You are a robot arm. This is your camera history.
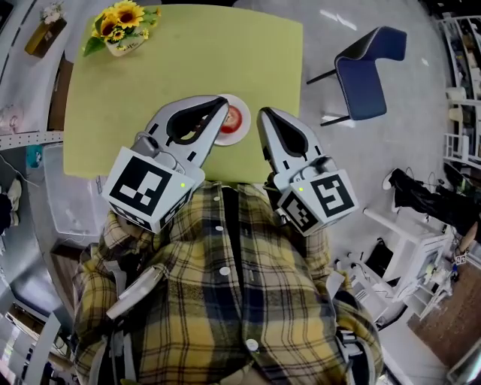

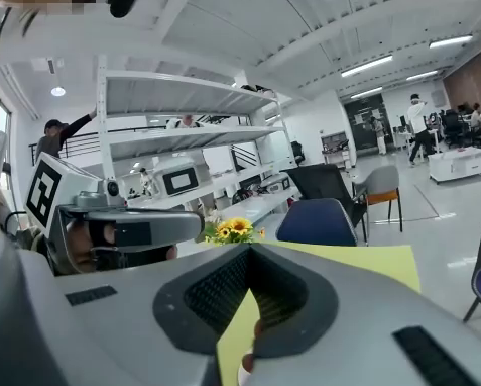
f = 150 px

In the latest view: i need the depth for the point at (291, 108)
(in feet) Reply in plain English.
15.2 feet, roughly.

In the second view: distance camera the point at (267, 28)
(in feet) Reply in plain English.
Maybe 4.6 feet.

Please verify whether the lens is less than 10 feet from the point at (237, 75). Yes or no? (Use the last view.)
Yes

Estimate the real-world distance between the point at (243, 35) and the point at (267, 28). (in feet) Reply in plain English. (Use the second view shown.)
My estimate is 1.2 feet.

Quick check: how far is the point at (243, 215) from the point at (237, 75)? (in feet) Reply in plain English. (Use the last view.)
That's roughly 7.6 feet.

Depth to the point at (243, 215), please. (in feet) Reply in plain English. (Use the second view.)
The depth is 4.8 feet.

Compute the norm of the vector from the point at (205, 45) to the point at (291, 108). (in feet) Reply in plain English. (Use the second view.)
~13.0 feet

